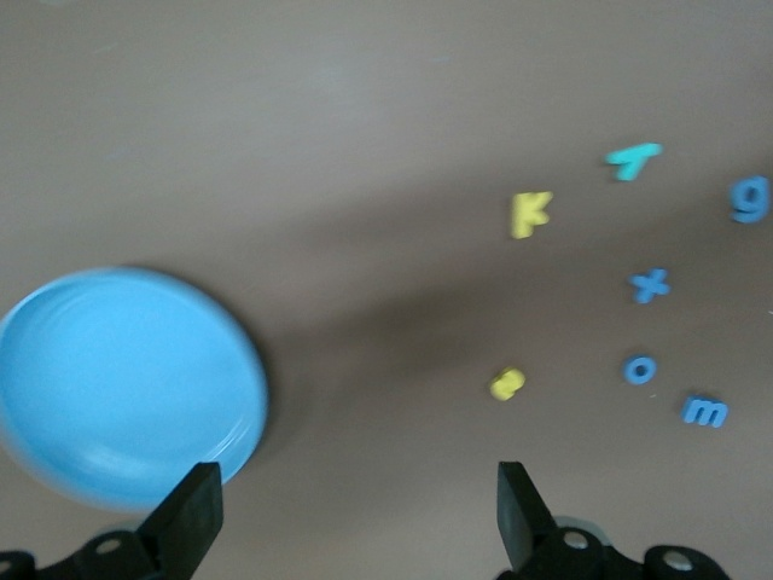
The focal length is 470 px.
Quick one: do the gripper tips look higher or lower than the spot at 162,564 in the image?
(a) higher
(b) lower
(a) higher
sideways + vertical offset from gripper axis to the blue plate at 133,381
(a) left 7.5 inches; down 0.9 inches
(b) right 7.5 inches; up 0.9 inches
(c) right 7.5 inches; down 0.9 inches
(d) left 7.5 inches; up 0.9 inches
(a) left 7.5 inches; down 0.9 inches
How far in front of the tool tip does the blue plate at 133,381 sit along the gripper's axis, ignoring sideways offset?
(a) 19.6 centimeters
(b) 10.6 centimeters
(a) 19.6 centimeters
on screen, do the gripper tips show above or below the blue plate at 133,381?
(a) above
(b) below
(b) below
